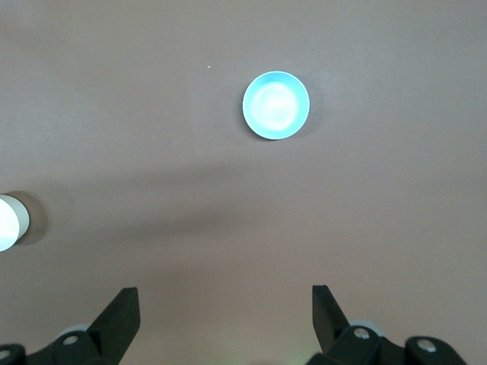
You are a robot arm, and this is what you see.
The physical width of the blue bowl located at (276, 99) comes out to 123 mm.
